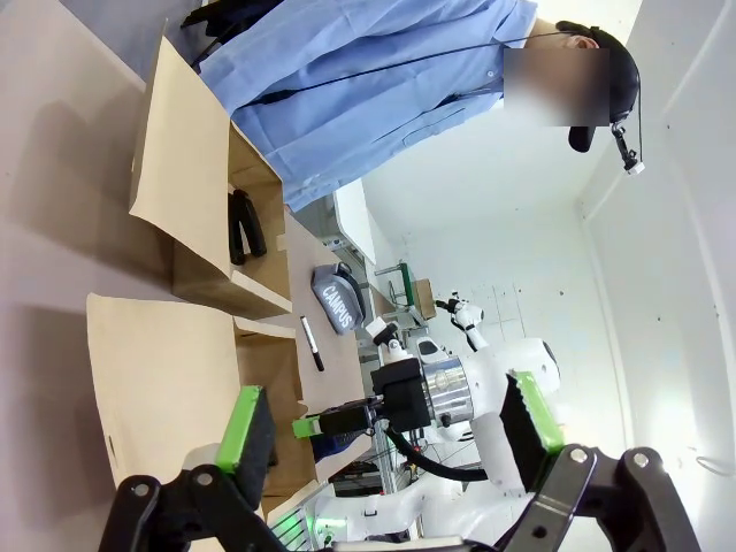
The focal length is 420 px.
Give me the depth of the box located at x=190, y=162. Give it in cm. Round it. 41 cm or so.
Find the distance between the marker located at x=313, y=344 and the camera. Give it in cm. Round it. Approximately 90 cm.
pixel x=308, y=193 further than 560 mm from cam Yes.
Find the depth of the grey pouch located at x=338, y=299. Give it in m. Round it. That's 1.06 m.
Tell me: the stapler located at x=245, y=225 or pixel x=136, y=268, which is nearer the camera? Pixel x=136, y=268 is the nearer one.
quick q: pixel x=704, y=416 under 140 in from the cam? Yes.
